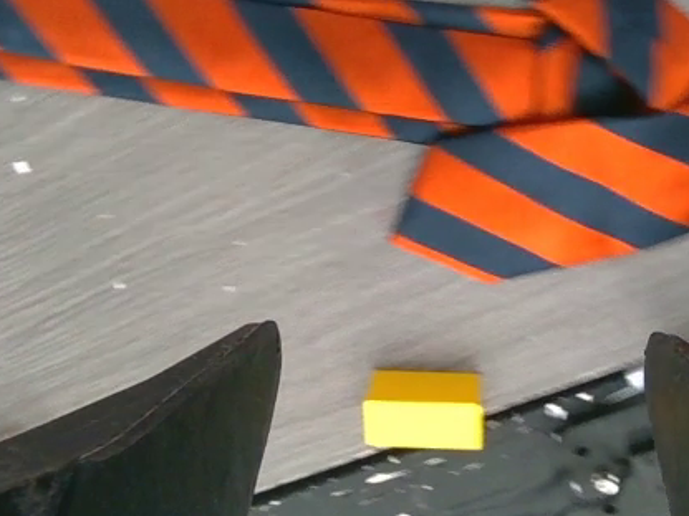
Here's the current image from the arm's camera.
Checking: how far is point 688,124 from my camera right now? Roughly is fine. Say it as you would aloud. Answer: twenty-four centimetres
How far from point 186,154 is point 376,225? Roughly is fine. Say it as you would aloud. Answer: eight centimetres
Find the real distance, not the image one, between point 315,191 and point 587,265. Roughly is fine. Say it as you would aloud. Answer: twelve centimetres
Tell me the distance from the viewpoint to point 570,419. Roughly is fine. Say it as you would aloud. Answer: thirty-three centimetres
